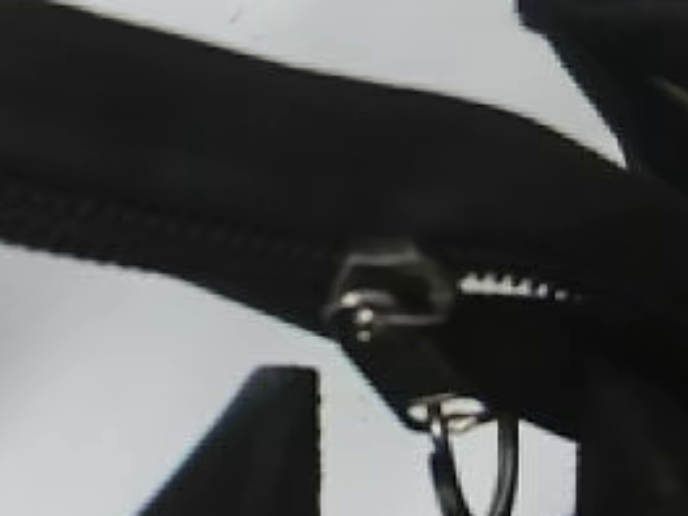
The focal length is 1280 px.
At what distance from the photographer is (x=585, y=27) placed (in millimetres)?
133

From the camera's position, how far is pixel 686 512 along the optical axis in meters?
0.09

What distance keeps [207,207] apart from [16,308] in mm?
323

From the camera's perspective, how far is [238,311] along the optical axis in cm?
37.1

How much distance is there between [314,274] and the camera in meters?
0.11

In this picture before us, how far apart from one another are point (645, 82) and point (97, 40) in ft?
0.22

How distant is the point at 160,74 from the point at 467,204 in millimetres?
30

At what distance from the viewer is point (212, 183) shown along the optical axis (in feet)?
0.33

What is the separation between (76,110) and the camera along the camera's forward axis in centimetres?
9.4

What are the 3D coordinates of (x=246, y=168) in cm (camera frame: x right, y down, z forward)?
(-0.8, -0.7, 10.2)

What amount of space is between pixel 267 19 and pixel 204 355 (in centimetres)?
10.2

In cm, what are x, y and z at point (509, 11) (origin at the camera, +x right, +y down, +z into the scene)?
(4.6, -6.8, 34.8)

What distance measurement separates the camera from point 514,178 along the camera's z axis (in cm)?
11.3

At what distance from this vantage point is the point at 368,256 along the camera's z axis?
0.11 metres

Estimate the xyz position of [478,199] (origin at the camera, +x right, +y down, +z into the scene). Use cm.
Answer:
(1.2, -0.5, 11.2)

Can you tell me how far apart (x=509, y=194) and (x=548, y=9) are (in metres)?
0.03

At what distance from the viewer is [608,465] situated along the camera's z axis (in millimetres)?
101
